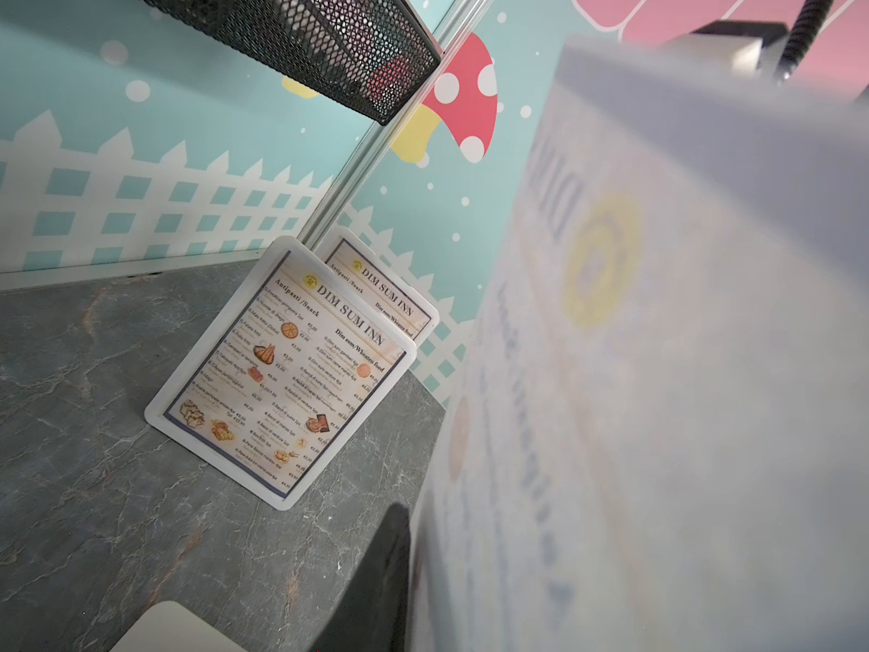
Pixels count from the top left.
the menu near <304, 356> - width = 14 cm
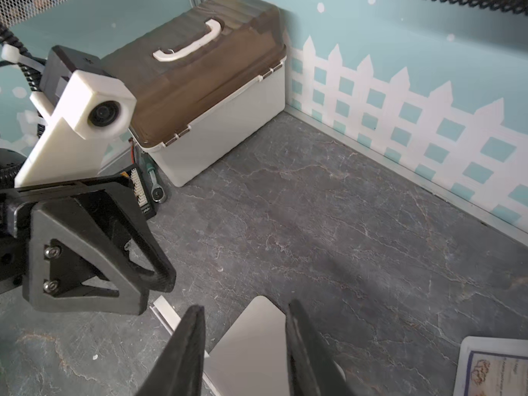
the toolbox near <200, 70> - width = 32 cm
